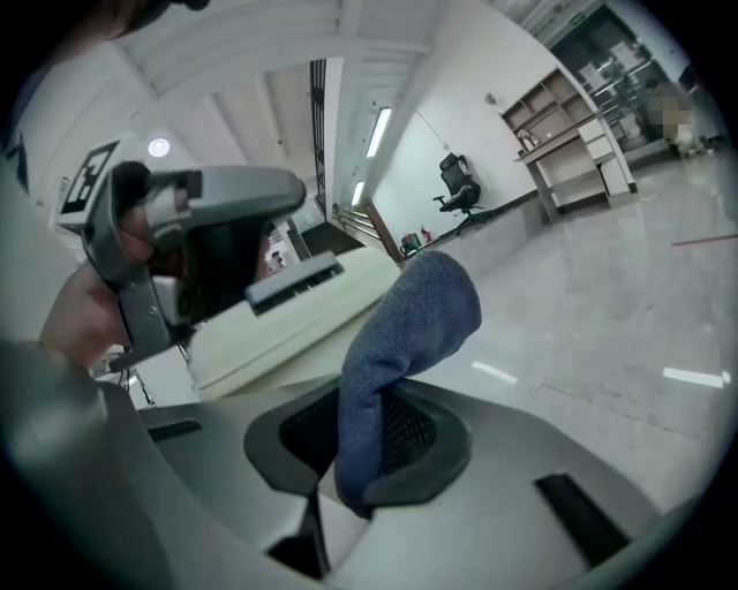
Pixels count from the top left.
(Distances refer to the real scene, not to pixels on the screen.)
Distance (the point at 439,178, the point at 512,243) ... 2.17 m.
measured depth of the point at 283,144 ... 5.01 m.
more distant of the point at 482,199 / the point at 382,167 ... The point at 382,167.
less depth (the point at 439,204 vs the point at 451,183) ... The point at 451,183.
